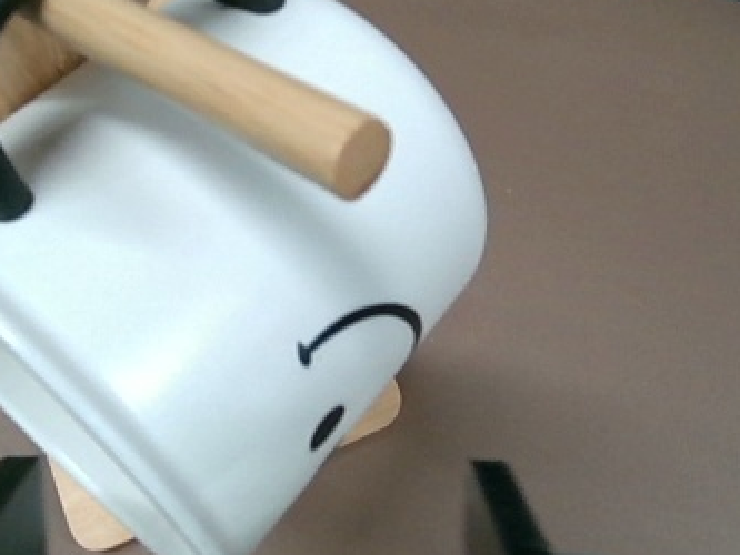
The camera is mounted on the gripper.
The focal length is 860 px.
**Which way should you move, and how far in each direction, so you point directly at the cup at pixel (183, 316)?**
7 millimeters left, 48 millimeters up

